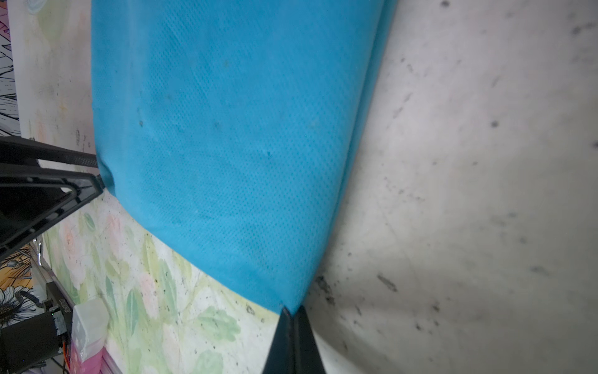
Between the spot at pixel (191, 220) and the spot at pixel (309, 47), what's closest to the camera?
the spot at pixel (309, 47)
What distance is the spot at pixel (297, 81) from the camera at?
~7.4cm
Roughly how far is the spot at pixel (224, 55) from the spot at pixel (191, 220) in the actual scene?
~7.7cm
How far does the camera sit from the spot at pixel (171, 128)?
~11.0cm
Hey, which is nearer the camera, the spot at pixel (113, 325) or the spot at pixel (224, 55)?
the spot at pixel (224, 55)
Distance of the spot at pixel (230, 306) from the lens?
~12.8cm
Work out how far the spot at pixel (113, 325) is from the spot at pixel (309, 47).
~33.4cm
